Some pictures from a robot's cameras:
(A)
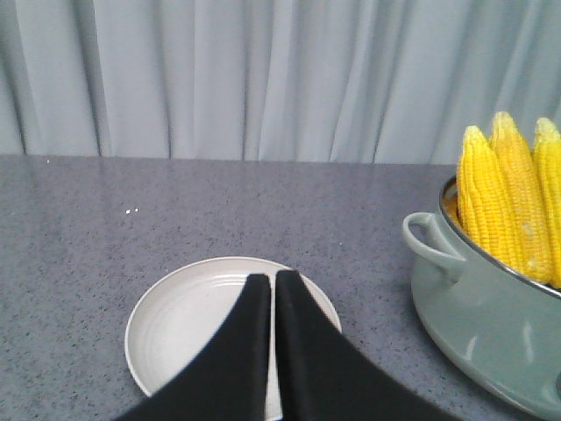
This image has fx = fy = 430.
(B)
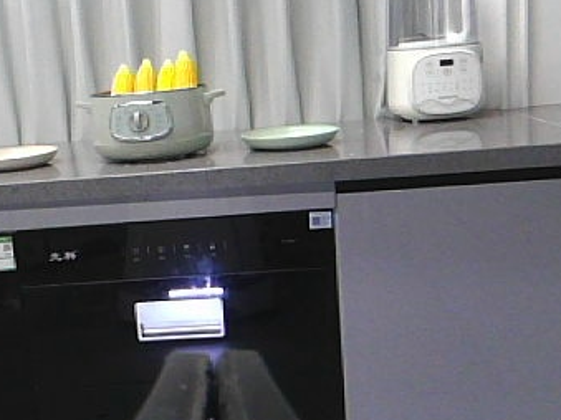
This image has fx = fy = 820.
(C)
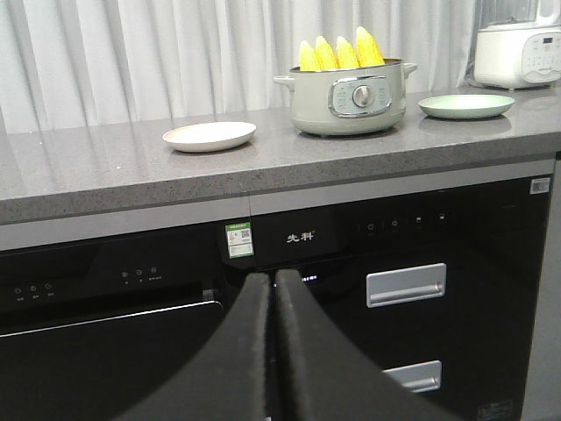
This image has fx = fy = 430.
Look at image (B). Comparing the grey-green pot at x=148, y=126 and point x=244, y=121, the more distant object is point x=244, y=121.
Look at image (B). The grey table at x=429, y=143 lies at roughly 157.3 centimetres from the camera.
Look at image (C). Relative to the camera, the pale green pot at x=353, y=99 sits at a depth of 82.0 centimetres.
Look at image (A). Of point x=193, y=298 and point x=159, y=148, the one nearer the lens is point x=193, y=298.
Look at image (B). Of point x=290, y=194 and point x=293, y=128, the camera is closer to point x=290, y=194.
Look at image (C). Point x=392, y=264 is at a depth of 84.9 centimetres.
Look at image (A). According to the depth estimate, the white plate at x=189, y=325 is 42.5 centimetres from the camera.
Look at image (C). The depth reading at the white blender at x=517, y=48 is 119.4 centimetres.
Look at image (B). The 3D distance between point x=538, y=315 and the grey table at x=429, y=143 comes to 36.6 centimetres.
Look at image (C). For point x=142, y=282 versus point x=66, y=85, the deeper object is point x=66, y=85.
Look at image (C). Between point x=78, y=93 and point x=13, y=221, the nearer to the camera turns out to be point x=13, y=221.
